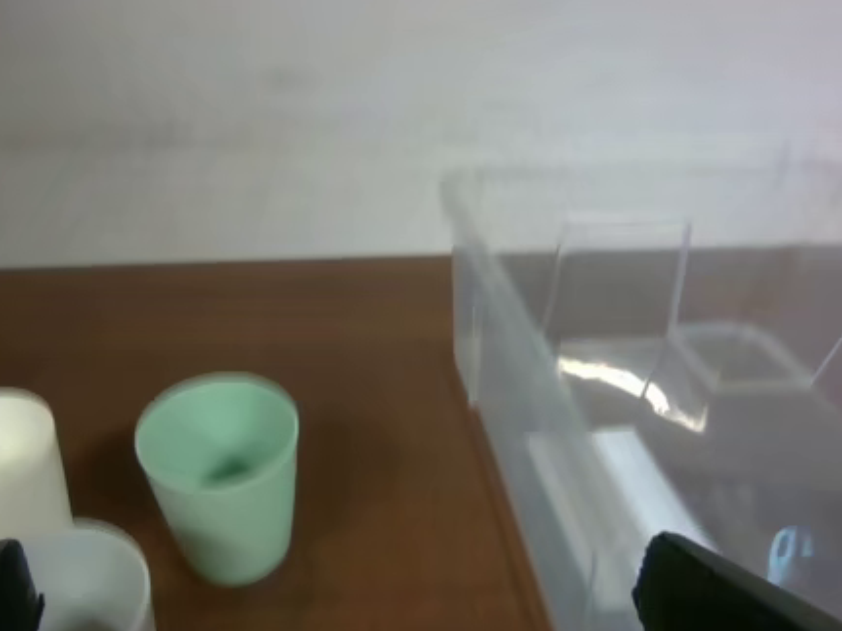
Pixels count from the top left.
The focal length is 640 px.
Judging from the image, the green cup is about 106 millimetres long.
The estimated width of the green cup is 64 millimetres.
